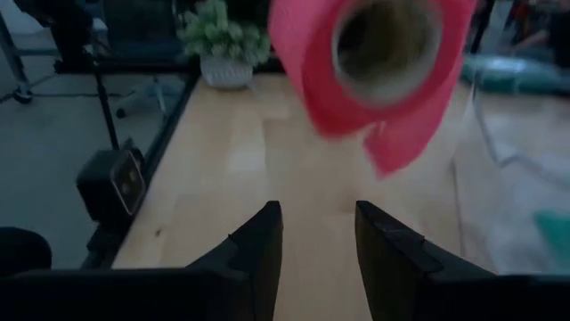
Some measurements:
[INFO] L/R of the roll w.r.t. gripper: Right
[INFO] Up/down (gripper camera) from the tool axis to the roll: Up
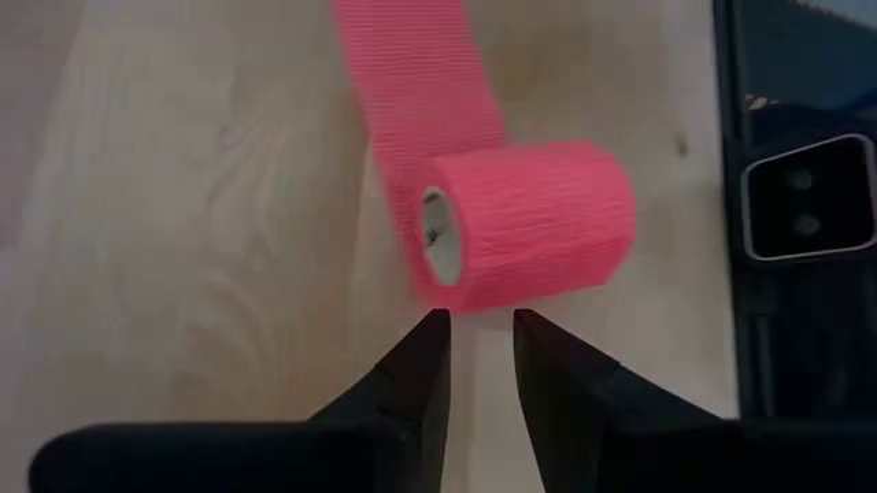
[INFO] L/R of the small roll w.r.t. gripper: Right
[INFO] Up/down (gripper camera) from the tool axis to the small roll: Up
